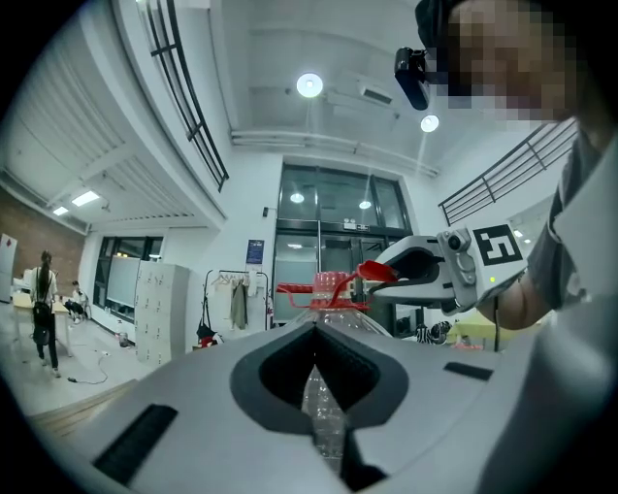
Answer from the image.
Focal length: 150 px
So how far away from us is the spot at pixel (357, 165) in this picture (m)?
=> 3.59
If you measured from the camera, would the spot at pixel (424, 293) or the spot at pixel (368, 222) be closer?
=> spot at pixel (424, 293)
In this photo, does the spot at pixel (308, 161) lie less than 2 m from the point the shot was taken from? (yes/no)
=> No
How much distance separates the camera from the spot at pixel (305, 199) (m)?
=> 3.36
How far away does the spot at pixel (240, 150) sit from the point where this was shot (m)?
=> 3.20
